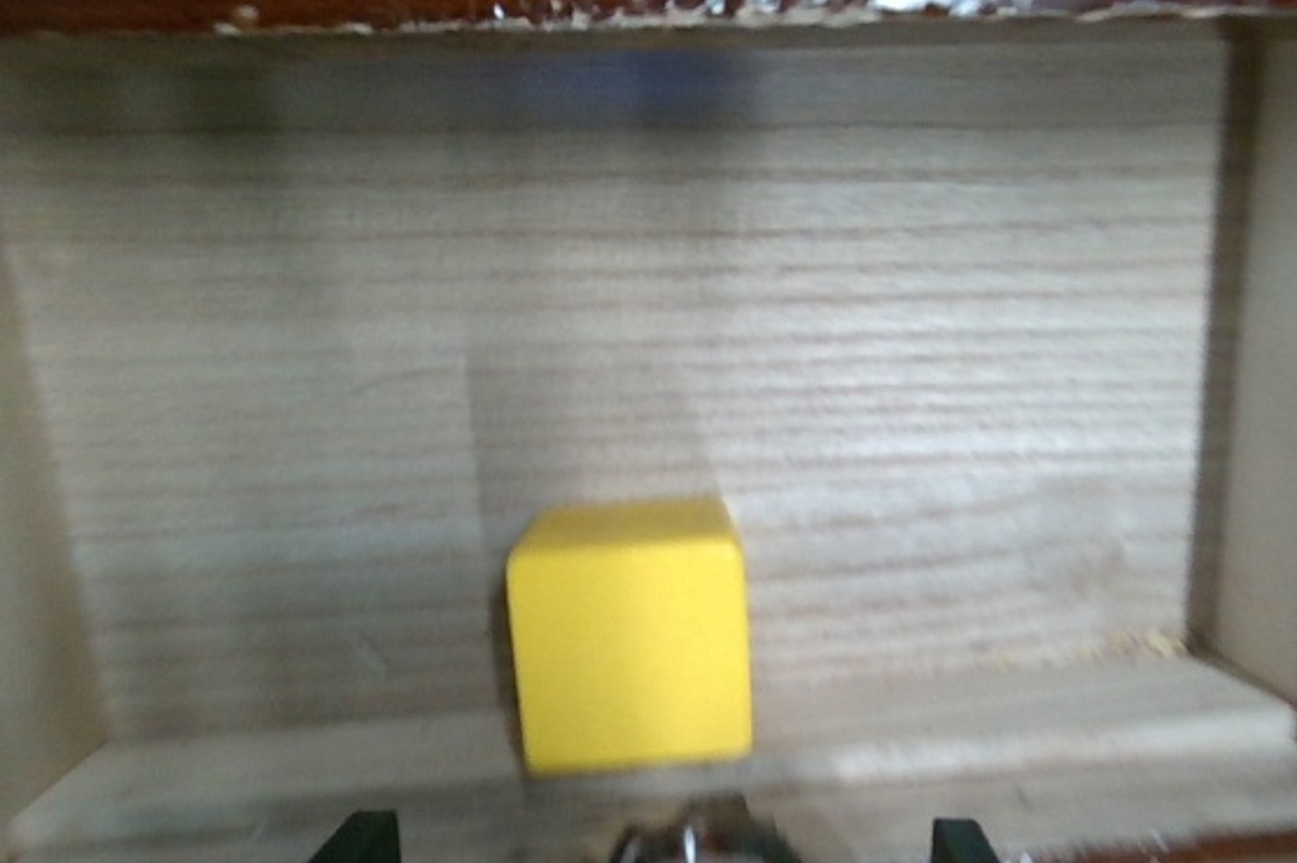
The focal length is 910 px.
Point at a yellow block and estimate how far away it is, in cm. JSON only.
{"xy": [626, 591], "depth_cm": 18.5}
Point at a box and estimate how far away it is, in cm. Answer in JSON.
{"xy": [1032, 327], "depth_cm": 23.2}
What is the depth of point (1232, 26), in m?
0.146
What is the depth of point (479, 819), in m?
0.197
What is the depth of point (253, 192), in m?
0.209
